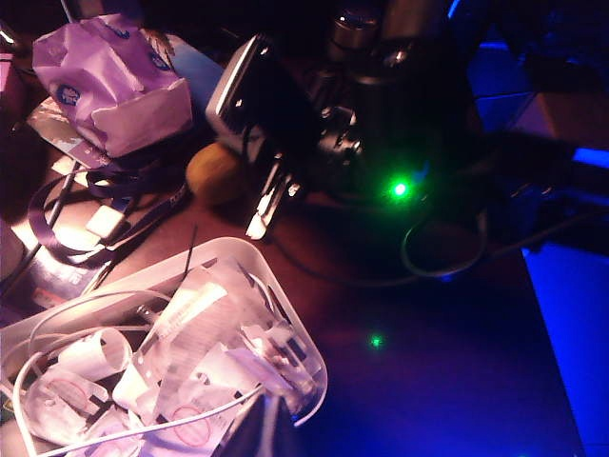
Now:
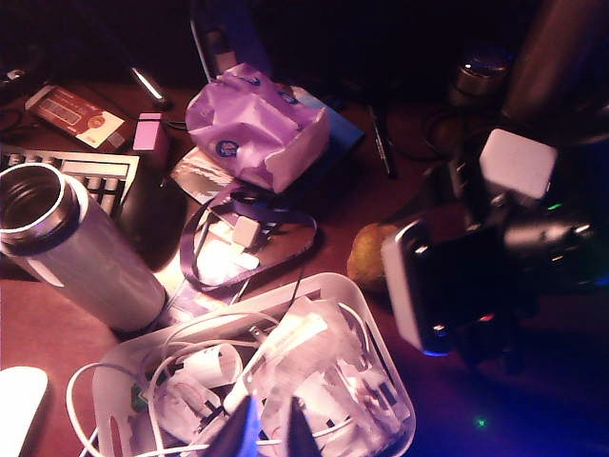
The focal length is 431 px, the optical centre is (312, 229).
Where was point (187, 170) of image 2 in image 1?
[46, 116]
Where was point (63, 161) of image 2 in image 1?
out of view
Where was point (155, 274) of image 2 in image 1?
[13, 228]
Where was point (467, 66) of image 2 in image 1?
[342, 18]
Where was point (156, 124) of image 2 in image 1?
[6, 64]
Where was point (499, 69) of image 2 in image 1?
[370, 22]
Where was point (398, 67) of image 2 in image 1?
[277, 22]
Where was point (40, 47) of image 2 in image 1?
out of view
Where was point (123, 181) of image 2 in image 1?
out of view
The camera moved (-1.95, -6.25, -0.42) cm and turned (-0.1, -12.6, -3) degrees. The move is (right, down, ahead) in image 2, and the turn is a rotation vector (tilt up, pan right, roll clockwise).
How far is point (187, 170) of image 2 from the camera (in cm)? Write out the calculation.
In image 1: (46, 116)
Lens distortion: small
Corrected for the turn = (46, 116) rotated by (0.1, 12.6, 3) degrees = (168, 116)
Shift in y = 116 - 170 = -54 px
Pixels from centre = 116 - 229 = -113 px
Depth = (focal length * move down - pixels from centre * move ahead) / shift = (431 * (-6.25) - (-113) * (-0.42)) / (-54) = (-2693.75 - 47.46) / (-54) = -2741.21 / (-54) = 50.8 cm
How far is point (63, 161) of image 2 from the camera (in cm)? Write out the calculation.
In image 1: out of view, so can't triangulate
Depth ~ 49.6 cm
